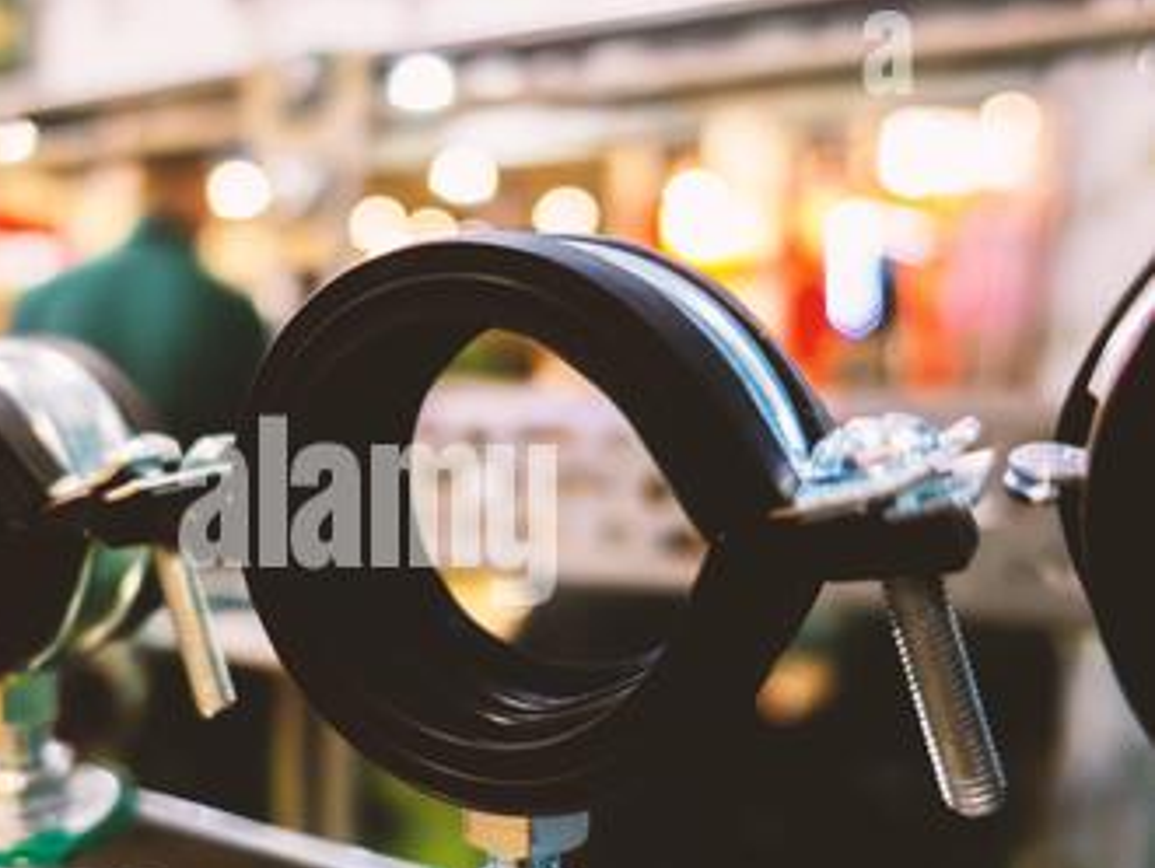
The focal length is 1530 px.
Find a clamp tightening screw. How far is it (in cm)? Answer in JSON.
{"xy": [922, 603], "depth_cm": 14.6}
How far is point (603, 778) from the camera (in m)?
0.15
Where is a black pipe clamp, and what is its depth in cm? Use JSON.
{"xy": [687, 432], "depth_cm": 14.5}
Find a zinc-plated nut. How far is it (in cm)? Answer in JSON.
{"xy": [526, 834], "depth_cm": 17.2}
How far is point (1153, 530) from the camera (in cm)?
13.5
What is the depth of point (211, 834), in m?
0.23
